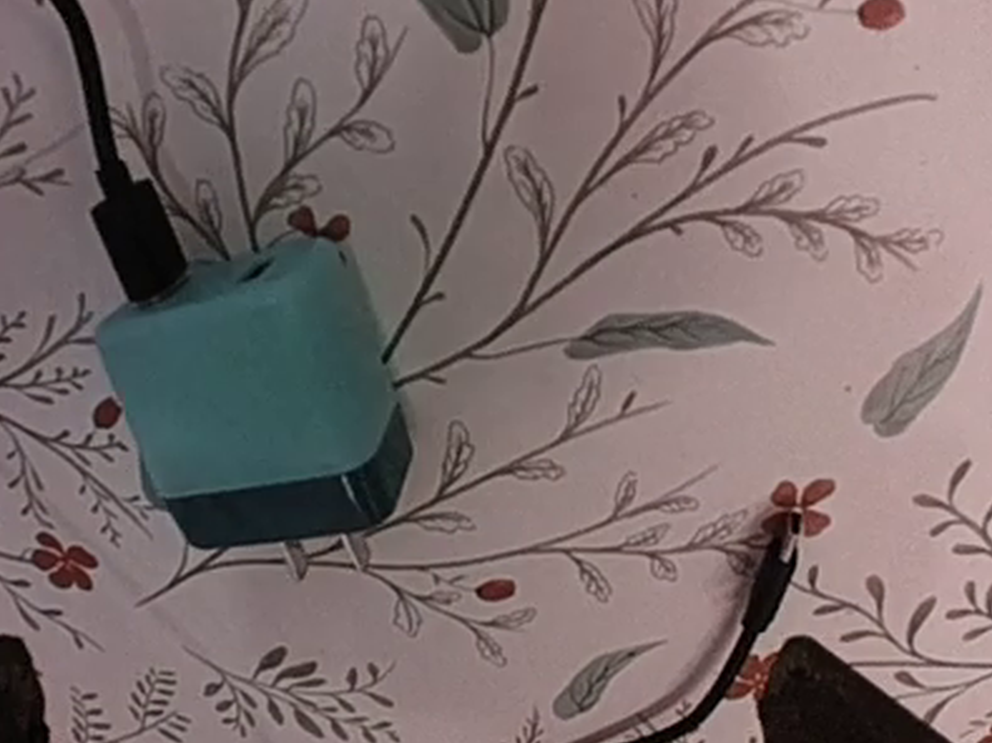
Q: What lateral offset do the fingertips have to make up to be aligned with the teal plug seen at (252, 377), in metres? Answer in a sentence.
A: To line the gripper up with the teal plug seen at (252, 377), it needs to move 0.023 metres left.
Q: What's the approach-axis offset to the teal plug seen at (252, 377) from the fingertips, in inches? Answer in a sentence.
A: Ignoring sideways offset, the teal plug seen at (252, 377) is ahead of the fingertips along the tool axis by 1.8 inches.
